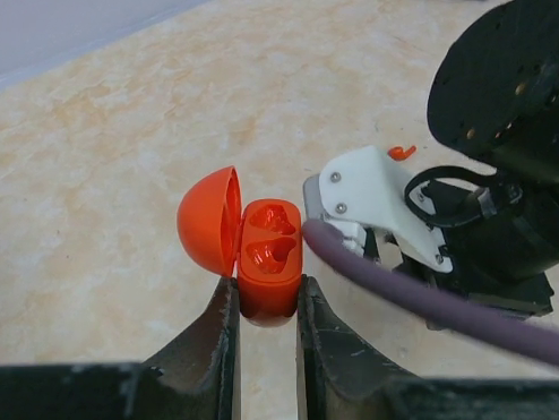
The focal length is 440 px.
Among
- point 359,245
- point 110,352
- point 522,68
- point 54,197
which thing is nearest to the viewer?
point 522,68

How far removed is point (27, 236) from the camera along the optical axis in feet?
1.38

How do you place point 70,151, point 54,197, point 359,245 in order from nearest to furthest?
1. point 359,245
2. point 54,197
3. point 70,151

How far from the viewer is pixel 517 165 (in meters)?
0.17

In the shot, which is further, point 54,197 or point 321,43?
point 321,43

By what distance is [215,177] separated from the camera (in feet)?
0.47

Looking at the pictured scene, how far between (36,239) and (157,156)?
0.482 ft

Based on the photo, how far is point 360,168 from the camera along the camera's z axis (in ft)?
0.75

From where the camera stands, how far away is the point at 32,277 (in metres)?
0.39

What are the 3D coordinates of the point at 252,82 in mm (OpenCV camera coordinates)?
(-33, -157, 553)

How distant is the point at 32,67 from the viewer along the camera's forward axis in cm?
56.8

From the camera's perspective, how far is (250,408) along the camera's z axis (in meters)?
0.33

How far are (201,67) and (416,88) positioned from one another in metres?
0.27

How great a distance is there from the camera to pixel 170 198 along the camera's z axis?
0.45 metres

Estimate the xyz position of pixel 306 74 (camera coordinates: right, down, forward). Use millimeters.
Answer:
(33, -169, 561)

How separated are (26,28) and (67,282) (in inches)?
13.62

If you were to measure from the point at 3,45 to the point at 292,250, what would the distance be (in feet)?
1.86

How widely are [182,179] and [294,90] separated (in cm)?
18.4

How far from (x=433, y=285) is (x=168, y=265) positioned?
0.25 metres

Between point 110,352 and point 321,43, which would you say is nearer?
point 110,352

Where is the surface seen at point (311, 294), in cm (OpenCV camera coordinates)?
(0.9, 2.5, 12.9)

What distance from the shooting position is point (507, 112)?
152mm

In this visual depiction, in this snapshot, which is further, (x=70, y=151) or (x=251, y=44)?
(x=251, y=44)
